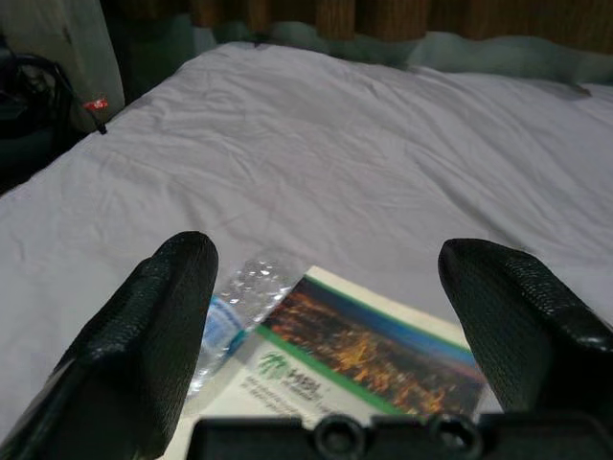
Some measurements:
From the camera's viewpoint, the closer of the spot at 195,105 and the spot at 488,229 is the spot at 488,229.
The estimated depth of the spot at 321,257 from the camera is 449mm.
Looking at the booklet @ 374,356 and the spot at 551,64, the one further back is the spot at 551,64.
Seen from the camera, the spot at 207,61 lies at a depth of 913mm.
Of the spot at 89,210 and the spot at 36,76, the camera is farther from the spot at 36,76.
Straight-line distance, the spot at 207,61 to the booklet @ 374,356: 809mm.
